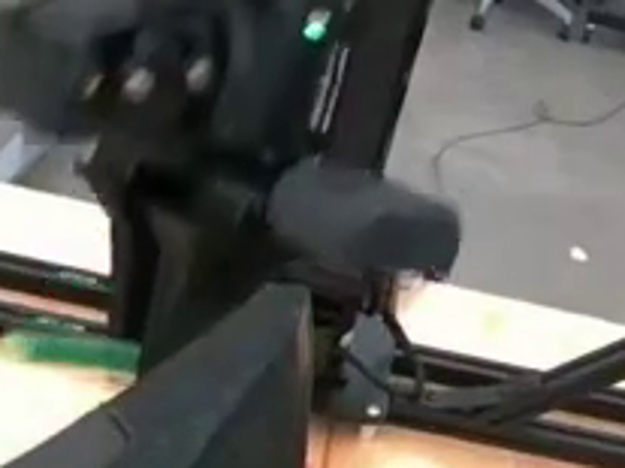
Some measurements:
> farther from camera: the spot at (472, 209) or the spot at (43, 40)?
spot at (472, 209)
> Distance of the spot at (206, 67) from the lens in centimeters? Just the number.
31.1
> Give an estimate of the distance between the spot at (43, 40) and the spot at (206, 67). Answer in centimeters. Just the number.
4.9
> is the spot at (614, 243) more distant from the lens than the spot at (176, 297)
yes
> Work out how far the spot at (466, 442) is from the camera's viewpoint. Answer in centimeters. Just the number.
73.0
